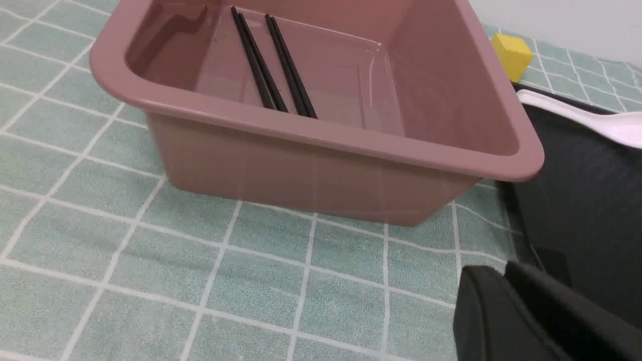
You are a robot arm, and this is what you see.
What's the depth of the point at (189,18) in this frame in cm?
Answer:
31.9
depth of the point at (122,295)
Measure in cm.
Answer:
21.5
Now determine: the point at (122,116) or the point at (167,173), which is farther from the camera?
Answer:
point at (122,116)
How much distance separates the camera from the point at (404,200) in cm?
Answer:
26.4
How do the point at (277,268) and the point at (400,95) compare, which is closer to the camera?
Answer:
point at (277,268)
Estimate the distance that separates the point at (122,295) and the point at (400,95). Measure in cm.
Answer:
28.2
